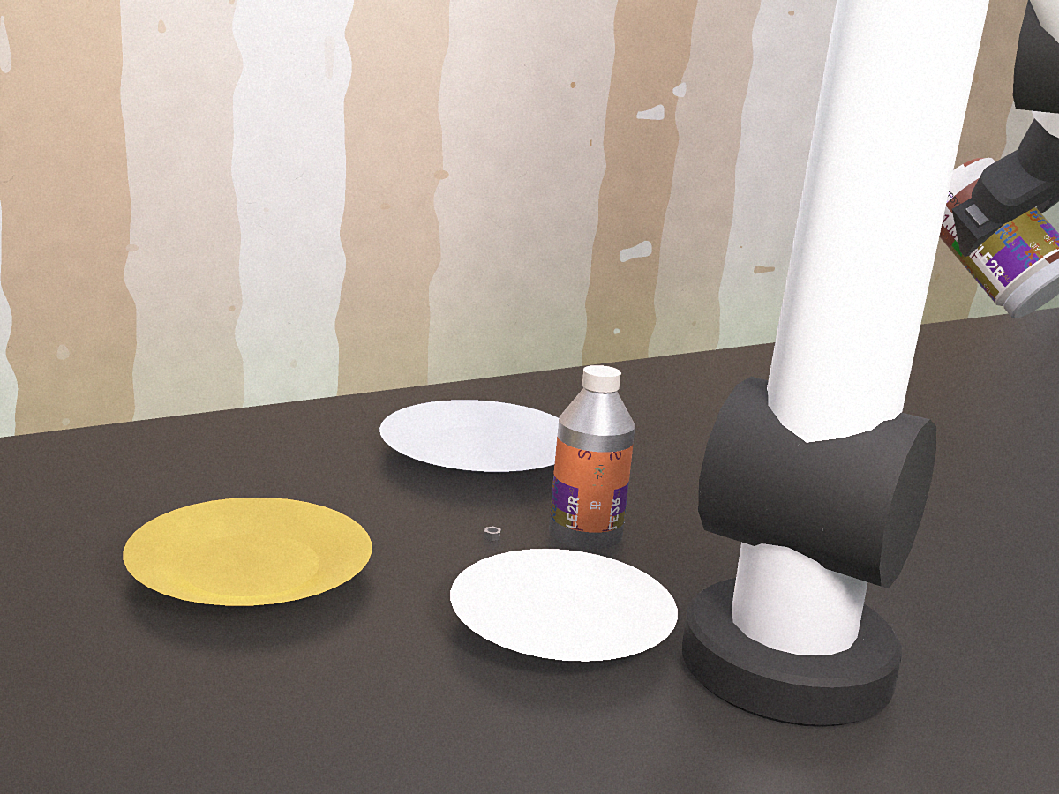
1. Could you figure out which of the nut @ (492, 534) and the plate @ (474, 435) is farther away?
the plate
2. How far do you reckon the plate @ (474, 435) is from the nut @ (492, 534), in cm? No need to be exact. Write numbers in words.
twenty-three centimetres
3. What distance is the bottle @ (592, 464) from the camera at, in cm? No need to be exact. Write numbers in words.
ninety-one centimetres
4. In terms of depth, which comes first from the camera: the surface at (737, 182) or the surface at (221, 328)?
the surface at (221, 328)
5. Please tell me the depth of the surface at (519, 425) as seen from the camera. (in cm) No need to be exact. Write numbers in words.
one hundred eighteen centimetres
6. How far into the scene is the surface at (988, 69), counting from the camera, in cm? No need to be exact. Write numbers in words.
one hundred eighty-nine centimetres
